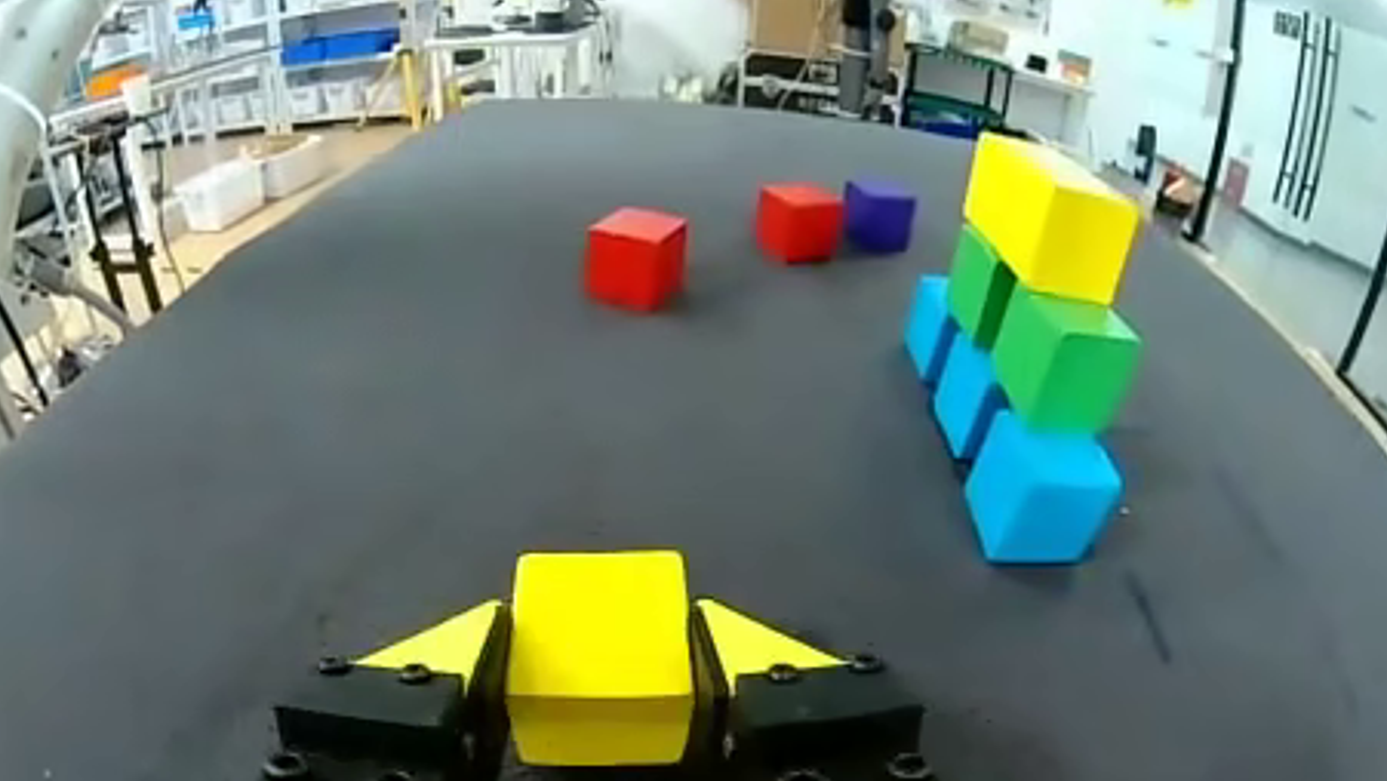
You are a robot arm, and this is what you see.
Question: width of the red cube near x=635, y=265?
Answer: 39 millimeters

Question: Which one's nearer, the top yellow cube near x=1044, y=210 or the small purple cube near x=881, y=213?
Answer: the top yellow cube

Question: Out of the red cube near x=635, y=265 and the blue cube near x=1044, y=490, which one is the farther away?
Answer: the red cube

